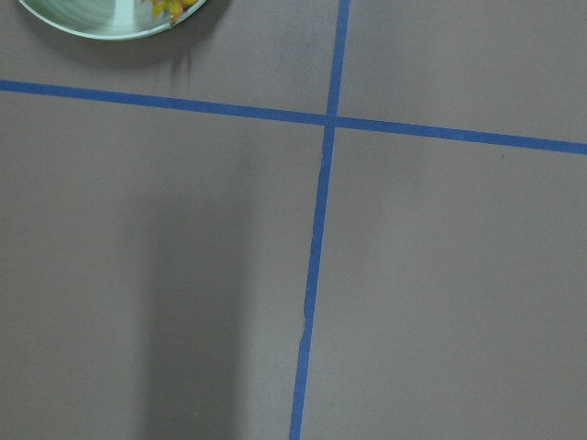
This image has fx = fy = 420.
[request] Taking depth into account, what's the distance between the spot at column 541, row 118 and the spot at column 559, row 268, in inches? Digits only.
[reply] 5.7
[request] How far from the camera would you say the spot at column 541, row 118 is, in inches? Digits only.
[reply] 16.0
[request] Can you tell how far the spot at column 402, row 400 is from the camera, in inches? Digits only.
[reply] 15.6
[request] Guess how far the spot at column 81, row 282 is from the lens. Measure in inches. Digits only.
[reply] 15.7
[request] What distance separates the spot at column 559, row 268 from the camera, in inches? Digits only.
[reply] 15.8
